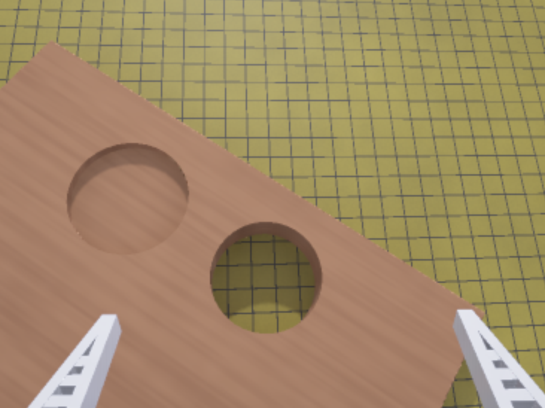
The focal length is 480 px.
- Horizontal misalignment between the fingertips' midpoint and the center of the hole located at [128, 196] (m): 0.069 m
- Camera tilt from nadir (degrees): 20°
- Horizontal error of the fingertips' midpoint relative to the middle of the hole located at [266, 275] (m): 0.020 m
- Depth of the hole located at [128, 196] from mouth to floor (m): 0.004 m
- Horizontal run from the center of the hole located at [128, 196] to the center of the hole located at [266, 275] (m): 0.056 m
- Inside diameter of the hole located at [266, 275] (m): 0.038 m
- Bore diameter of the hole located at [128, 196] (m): 0.042 m
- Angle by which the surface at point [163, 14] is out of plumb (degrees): 90°
